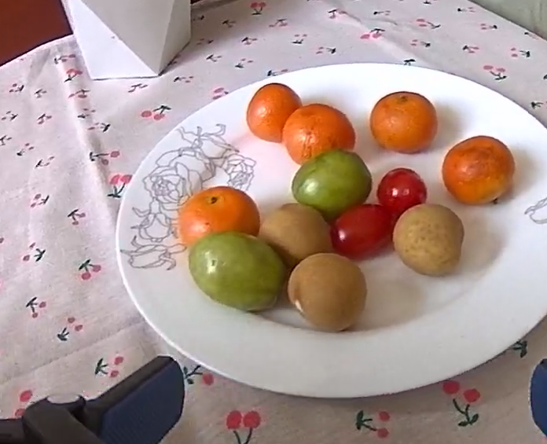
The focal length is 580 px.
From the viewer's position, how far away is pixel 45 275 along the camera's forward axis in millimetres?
260

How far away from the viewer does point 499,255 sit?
0.218 metres

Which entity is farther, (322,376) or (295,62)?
(295,62)

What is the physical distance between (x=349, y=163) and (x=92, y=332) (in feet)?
0.417

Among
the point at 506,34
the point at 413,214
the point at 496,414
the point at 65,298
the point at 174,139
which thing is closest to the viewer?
the point at 496,414

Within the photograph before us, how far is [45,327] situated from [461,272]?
17.5 cm

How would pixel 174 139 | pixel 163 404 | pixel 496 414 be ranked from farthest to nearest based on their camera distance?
pixel 174 139 > pixel 496 414 > pixel 163 404

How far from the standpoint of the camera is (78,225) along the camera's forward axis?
0.282 m

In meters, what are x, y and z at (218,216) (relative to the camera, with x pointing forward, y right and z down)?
(0.230, -0.022, -0.002)

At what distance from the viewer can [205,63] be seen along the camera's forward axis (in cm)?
38.8

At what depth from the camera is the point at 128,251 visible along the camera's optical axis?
9.56 inches

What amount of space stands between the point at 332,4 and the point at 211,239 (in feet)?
0.915

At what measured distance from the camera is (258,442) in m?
0.187

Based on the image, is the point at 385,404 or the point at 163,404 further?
the point at 385,404

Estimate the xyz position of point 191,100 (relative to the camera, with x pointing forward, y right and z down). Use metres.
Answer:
(0.350, -0.051, -0.073)

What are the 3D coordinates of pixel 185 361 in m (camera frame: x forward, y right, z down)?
(0.215, -0.034, 0.052)

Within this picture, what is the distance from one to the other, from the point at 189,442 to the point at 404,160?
160 mm

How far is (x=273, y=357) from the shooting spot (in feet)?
0.651

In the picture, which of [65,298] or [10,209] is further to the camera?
[10,209]

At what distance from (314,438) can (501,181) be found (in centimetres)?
12.6

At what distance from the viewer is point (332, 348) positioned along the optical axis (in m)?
0.199

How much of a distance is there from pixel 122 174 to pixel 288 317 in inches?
5.33

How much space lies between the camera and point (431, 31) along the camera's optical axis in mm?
372
